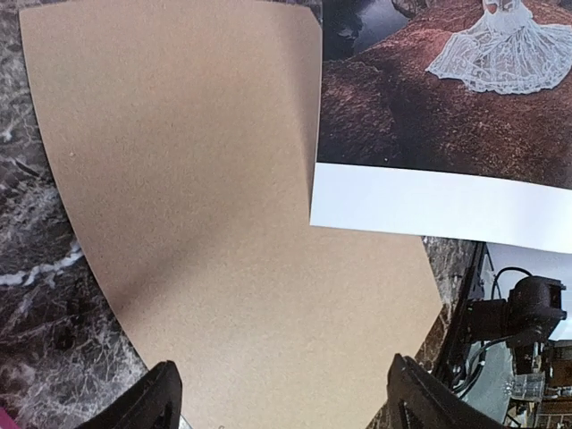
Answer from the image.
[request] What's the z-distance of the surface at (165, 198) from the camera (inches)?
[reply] Looks like 6.5 inches.
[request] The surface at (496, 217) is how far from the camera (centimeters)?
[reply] 17.7 centimeters from the camera.
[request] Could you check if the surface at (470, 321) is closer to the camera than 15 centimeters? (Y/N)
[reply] N.
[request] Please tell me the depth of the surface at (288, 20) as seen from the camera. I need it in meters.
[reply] About 0.278 meters from the camera.
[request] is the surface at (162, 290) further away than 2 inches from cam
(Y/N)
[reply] Y.
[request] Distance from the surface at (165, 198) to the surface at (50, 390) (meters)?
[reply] Around 0.125 meters.
